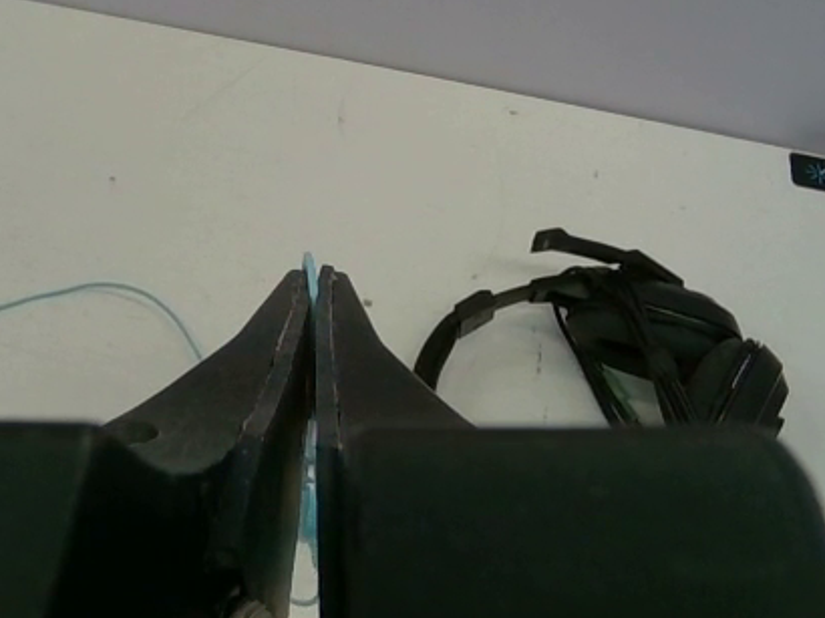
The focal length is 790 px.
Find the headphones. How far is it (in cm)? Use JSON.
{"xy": [626, 315], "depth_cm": 42.6}
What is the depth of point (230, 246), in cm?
53.3
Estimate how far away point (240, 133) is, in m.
0.596
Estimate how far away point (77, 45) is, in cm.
65.6
